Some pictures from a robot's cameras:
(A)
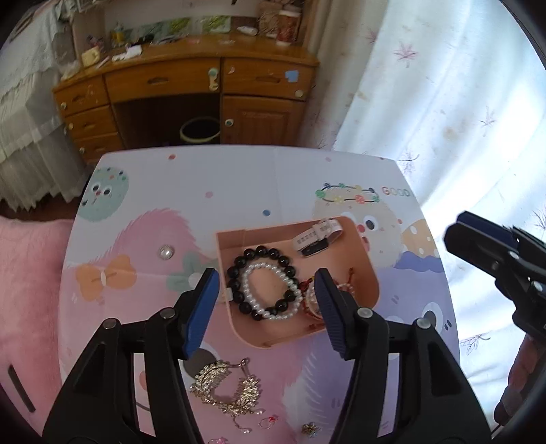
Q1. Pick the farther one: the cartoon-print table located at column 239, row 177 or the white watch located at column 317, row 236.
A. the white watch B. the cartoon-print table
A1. B

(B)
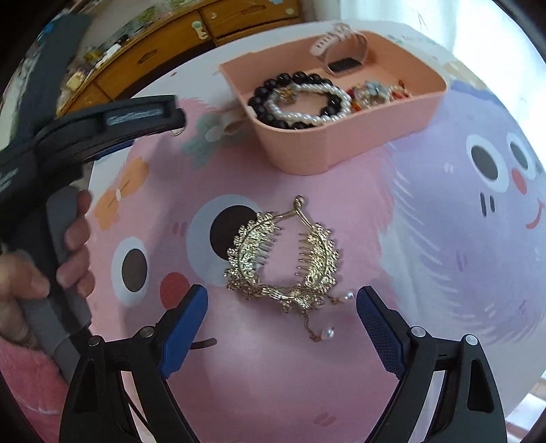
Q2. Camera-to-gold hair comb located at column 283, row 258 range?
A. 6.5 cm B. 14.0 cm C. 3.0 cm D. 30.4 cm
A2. B

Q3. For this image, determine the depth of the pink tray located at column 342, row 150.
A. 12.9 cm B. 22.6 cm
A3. A

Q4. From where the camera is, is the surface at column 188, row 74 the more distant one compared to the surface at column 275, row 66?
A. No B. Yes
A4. B

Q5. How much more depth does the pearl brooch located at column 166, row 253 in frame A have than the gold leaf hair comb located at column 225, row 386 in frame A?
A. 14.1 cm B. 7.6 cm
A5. B

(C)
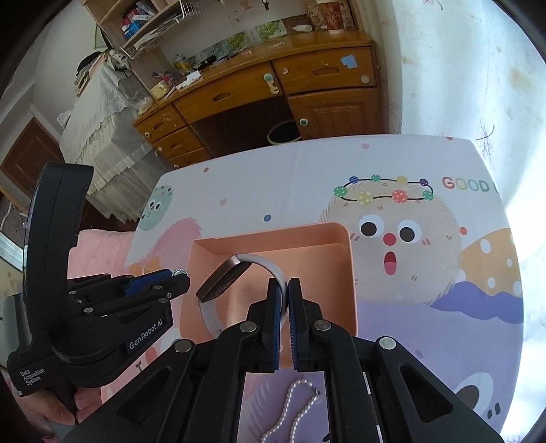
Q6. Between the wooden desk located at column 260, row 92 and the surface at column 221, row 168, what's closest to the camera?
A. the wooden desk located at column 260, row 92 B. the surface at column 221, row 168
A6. B

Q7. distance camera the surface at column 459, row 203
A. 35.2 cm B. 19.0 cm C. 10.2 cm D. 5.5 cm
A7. B

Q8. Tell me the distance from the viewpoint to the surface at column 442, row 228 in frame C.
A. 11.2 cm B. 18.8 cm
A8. B

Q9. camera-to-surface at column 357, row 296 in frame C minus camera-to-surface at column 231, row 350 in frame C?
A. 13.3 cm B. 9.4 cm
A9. A

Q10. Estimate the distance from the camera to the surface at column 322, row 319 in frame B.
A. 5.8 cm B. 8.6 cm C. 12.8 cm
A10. C

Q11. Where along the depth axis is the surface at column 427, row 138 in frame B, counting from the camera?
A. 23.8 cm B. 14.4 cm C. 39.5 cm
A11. B

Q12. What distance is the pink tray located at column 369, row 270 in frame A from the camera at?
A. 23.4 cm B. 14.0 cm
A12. A

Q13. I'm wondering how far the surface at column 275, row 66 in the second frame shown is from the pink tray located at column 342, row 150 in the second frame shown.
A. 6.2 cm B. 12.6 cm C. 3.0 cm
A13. B

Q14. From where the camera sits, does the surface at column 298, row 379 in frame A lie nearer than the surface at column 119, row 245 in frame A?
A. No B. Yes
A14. B

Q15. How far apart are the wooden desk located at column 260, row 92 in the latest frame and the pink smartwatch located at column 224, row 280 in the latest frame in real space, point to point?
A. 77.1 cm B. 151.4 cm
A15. A

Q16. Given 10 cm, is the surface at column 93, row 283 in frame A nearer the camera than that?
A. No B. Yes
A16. A

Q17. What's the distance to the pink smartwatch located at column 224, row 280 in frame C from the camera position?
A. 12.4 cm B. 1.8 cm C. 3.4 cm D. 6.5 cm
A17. A

